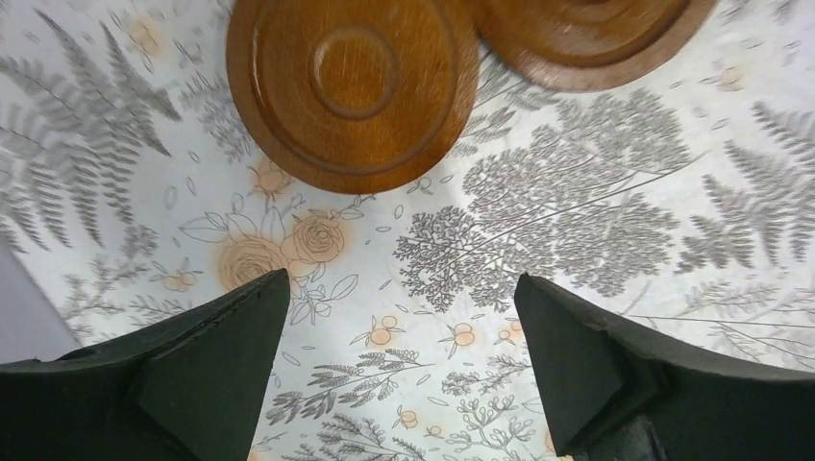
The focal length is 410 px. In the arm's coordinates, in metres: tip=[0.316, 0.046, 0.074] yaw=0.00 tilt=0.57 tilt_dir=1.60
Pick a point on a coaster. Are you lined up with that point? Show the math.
Coaster: at (355, 69)
Going straight down, the gripper lands at: (407, 231)
Error right in the image ≈ -0.023 m
Error up in the image ≈ 0.078 m
Image right, in the arm's axes = (cos(yaw), sin(yaw)) = (cos(0.00), sin(0.00)) = (1.000, 0.000)
Image up, in the arm's axes = (-sin(yaw), cos(yaw)) = (0.000, 1.000)
Move = error right × image right + error up × image up = -0.023 × (1.000, 0.000) + 0.078 × (0.000, 1.000) = (-0.023, 0.078) m
Target = tip + move = (0.316, 0.046) + (-0.023, 0.078) = (0.293, 0.124) m
Distance to move = √((-0.023)² + 0.078²) = 0.081 m
Lined up (within 0.02 m)? 0.081 ≥ 0.02, so no
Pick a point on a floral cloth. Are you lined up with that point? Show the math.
Floral cloth: at (629, 191)
Going straight down, the gripper lands at: (407, 231)
Error right in the image ≈ 0.111 m
Error up in the image ≈ 0.022 m
Image right, in the arm's axes = (cos(yaw), sin(yaw)) = (cos(0.00), sin(0.00)) = (1.000, 0.000)
Image up, in the arm's axes = (-sin(yaw), cos(yaw)) = (0.000, 1.000)
Move = error right × image right + error up × image up = 0.111 × (1.000, 0.000) + 0.022 × (0.000, 1.000) = (0.111, 0.022) m
Target = tip + move = (0.316, 0.046) + (0.111, 0.022) = (0.427, 0.068) m
Distance to move = √(0.111² + 0.022²) = 0.113 m
Lined up (within 0.02 m)? 0.113 ≥ 0.02, so no
